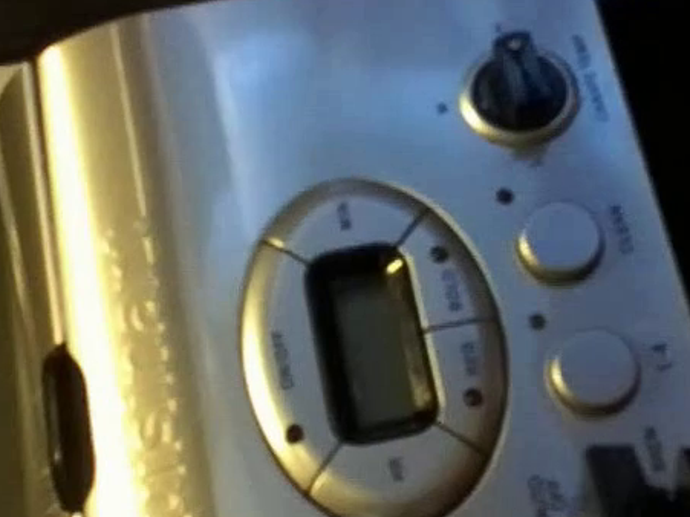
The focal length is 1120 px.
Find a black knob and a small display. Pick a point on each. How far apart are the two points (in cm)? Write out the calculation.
Black knob: at (517, 91), depth ≈ 20.4 cm
Small display: at (367, 335), depth ≈ 19.6 cm
Gap in the image plane ≈ 5.2 cm
Depth gap = 20.4 - 19.6 = 0.8 cm
Total distance = √(gap in the image plane² + depth gap²) = √(5.2² + 0.8²) = 5.3 cm
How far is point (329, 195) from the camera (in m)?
0.20
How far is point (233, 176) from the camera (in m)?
0.20
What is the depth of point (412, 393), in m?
0.19
